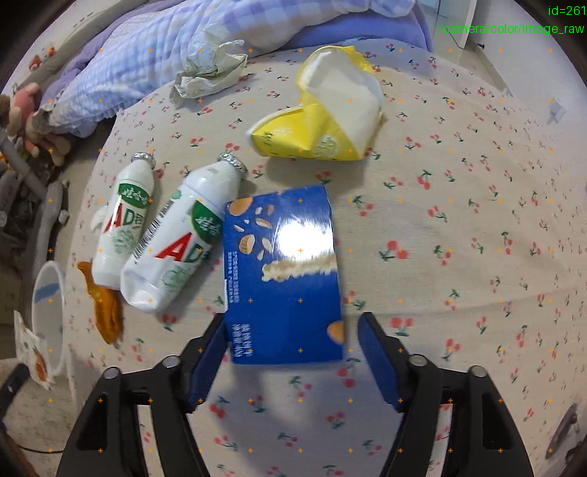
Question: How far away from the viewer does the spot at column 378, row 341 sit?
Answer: ~3.4 inches

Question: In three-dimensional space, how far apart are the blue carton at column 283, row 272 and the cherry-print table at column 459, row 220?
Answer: ~5.0 inches

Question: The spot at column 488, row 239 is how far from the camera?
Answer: ~4.8 inches

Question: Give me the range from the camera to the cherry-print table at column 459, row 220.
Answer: ~5.1 inches

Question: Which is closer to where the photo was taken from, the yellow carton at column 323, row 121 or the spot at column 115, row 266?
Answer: the yellow carton at column 323, row 121

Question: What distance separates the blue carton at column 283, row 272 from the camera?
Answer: ~4.4 inches

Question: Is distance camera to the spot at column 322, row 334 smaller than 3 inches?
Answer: no

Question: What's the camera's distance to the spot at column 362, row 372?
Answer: ~4.5 inches

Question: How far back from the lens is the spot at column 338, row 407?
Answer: ~4.3 inches

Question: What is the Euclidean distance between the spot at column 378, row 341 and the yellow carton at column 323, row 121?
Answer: ~4.3 inches

